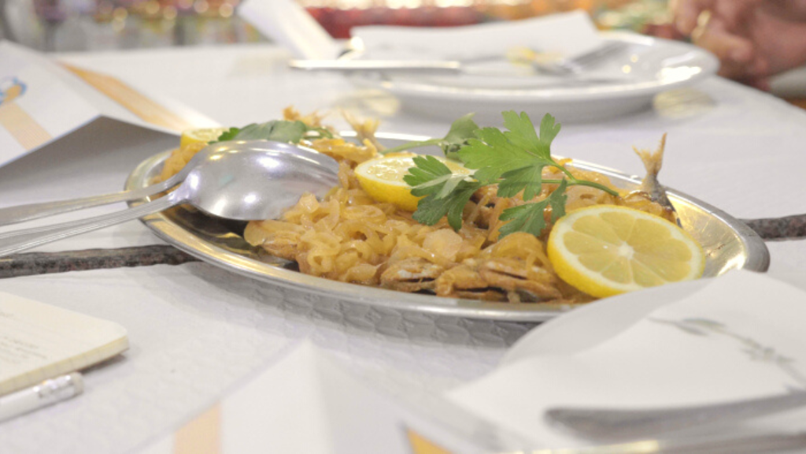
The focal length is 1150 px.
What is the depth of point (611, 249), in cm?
44.0
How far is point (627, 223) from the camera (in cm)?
45.1
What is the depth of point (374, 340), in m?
0.44
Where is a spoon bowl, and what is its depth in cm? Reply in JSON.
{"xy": [256, 180], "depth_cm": 51.7}
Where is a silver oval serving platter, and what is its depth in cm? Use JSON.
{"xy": [286, 273], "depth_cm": 43.6}
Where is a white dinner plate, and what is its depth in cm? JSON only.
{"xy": [555, 94], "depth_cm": 72.8}
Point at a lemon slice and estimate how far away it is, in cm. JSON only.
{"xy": [620, 251], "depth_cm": 44.0}
